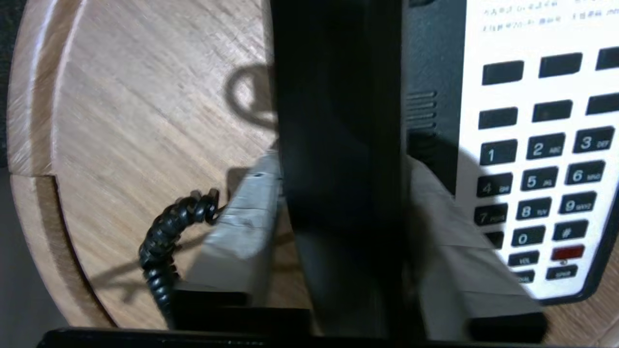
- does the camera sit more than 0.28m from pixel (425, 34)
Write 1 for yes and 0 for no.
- 0
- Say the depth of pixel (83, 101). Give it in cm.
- 16.5cm
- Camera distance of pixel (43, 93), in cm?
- 15.9cm
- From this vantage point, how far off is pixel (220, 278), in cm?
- 7.7cm
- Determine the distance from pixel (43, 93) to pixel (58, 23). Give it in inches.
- 1.4in
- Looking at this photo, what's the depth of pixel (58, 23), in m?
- 0.151m
